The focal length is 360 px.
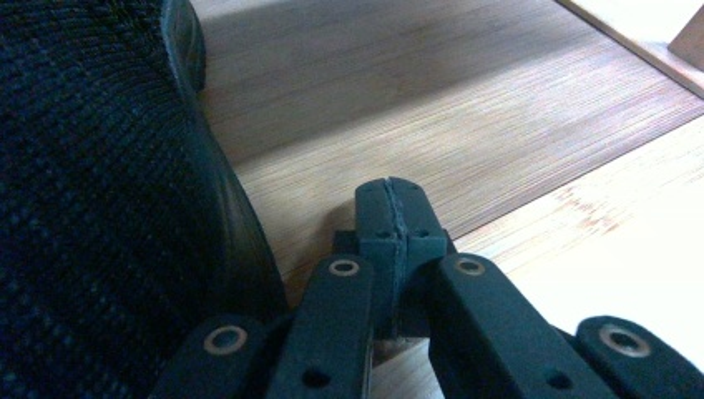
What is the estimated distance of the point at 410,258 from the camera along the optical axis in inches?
2.98

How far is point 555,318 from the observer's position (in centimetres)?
10.1

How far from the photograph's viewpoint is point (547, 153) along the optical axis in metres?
0.133

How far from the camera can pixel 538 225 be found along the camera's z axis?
11.6 cm

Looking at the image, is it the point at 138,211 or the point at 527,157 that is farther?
the point at 527,157

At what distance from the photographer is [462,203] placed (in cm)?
12.1

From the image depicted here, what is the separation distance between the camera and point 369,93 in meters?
0.149

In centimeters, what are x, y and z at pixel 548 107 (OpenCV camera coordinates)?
(8.0, -3.8, 14.6)

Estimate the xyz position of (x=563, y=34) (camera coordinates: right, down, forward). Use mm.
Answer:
(102, -80, 173)

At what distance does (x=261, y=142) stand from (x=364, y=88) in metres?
0.049

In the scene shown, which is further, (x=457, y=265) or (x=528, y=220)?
(x=528, y=220)

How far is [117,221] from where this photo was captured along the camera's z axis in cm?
7.3

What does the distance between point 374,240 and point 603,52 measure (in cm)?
16.3

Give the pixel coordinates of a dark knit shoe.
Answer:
(92, 206)

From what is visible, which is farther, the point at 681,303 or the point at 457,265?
the point at 681,303

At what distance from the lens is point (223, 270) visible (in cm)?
8.4

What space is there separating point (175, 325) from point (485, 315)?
6.1cm
